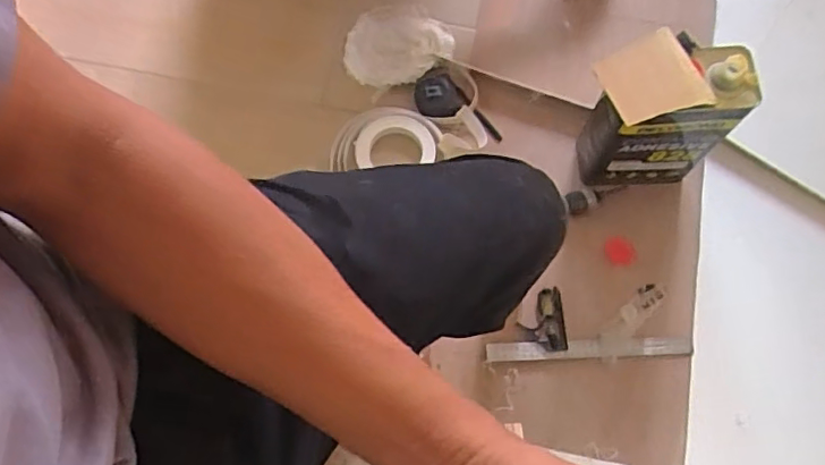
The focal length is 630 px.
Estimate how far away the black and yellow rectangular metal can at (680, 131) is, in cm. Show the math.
Opposite edges: (595, 105), (759, 105)
Real size ≈ 23.2 cm
Size in pixels = 759 − 595 = 164 px
Distance from the camera = focal length × real size / size in pixels = 630 × 23.2 / 164 = 89.1 cm
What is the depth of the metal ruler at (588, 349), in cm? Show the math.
Opposite edges: (485, 353), (691, 345)
Real size ≈ 30.2 cm
Size in pixels = √((691 − 485)² + (353 − 345)²) = 206 px
Distance from the camera = focal length × real size / size in pixels = 630 × 30.2 / 206 = 92.4 cm
